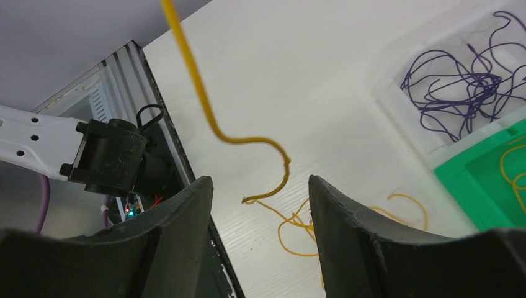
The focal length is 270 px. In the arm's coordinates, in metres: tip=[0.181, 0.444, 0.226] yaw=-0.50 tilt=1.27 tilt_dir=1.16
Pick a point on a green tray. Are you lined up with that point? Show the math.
Green tray: at (468, 174)
Where the gripper would land if it went straight down: (307, 220)
Gap right in the picture ≈ 0.169 m
Gap up in the picture ≈ 0.034 m
Picture right, in the arm's axes = (cos(yaw), sin(yaw)) = (cos(-0.50), sin(-0.50)) = (0.878, -0.479)
Picture up, in the arm's axes = (-sin(yaw), cos(yaw)) = (0.479, 0.878)
Move = gap right × picture right + gap up × picture up = 0.169 × (0.878, -0.479) + 0.034 × (0.479, 0.878) = (0.165, -0.051) m
Target = tip + move = (0.181, 0.444) + (0.165, -0.051) = (0.346, 0.393) m
Distance to move = √(0.165² + (-0.051)²) = 0.173 m
Lined up (within 0.02 m)? 0.173 ≥ 0.02, so no
